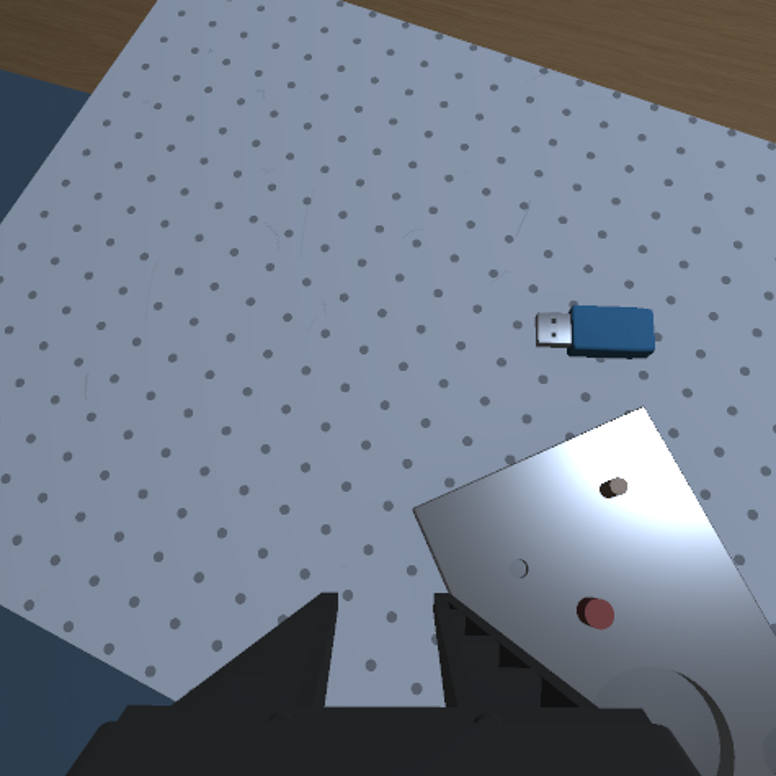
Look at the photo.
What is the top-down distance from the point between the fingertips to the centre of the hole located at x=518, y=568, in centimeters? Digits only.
4.2
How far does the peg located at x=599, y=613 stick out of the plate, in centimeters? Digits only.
0.9
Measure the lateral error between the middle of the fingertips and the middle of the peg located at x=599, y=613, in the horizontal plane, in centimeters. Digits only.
6.3
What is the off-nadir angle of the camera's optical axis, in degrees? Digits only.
16
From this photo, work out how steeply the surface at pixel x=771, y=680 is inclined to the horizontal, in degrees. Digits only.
0
